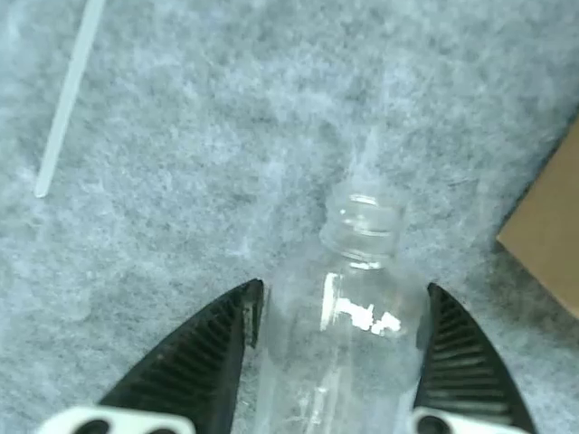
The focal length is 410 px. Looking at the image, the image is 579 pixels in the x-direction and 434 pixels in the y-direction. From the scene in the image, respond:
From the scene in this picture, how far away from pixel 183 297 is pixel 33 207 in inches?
1.96

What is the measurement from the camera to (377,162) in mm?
110

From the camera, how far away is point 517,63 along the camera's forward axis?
101mm

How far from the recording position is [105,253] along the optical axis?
12.3 centimetres

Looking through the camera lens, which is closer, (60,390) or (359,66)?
(359,66)

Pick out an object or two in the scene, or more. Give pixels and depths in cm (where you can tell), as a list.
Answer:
- box (546, 245): 9.6 cm
- clear bottle (362, 270)
- tube (68, 99): 10.6 cm

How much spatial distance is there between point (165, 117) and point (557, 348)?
13.9cm

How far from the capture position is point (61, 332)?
134 millimetres

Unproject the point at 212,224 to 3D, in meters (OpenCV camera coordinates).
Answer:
(-0.026, 0.002, 0.119)

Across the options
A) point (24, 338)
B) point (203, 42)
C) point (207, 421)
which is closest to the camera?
point (207, 421)

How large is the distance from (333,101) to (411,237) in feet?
0.15

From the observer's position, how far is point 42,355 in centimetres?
13.7

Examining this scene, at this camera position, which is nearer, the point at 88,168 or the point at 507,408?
the point at 507,408

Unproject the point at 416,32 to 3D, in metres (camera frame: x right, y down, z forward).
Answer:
(0.028, -0.045, 0.099)

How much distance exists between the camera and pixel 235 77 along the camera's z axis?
0.339 ft

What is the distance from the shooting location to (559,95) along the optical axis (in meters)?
0.10

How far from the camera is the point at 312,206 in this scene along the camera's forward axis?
11.6cm

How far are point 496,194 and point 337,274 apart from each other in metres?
0.05
